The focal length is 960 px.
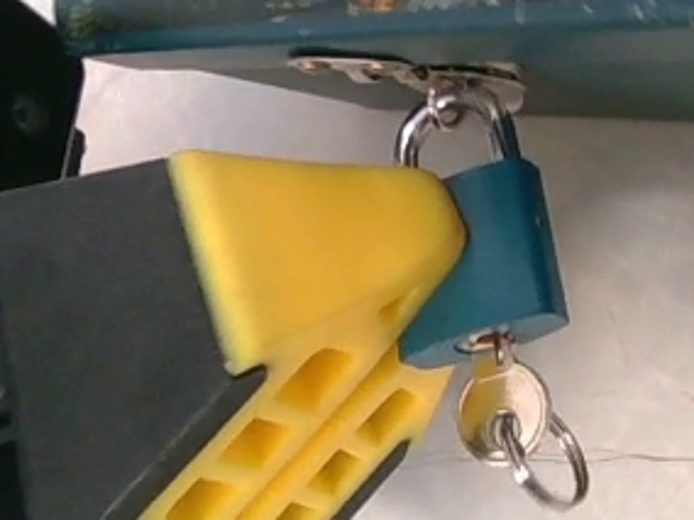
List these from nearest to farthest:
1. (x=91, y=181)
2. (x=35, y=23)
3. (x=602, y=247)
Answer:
(x=91, y=181) → (x=602, y=247) → (x=35, y=23)

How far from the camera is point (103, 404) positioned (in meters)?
0.122

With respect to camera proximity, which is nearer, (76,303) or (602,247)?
(76,303)

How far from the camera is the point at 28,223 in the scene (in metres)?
0.139

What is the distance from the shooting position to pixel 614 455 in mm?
169

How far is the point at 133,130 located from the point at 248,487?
223 millimetres

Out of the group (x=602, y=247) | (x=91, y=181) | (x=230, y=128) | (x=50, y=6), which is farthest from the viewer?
(x=50, y=6)

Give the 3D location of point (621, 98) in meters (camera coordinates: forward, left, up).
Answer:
(0.144, -0.042, 0.025)

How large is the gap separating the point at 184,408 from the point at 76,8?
94 mm

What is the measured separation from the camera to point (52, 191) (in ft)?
0.456

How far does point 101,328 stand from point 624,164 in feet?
0.317

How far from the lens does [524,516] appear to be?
0.603ft

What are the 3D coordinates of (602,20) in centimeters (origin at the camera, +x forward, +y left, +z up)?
(8.3, -2.3, 2.1)

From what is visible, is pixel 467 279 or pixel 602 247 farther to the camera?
pixel 602 247

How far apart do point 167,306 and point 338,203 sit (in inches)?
1.03

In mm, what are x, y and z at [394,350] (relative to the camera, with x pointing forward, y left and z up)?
(137, -7, -13)

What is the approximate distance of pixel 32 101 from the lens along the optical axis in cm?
19.5

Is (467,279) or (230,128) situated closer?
(467,279)

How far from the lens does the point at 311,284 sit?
0.122 m

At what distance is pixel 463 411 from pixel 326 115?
125 millimetres

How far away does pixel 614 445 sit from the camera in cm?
16.9

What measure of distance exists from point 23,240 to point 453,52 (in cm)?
6.8

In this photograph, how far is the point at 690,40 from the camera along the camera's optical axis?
8.0 cm
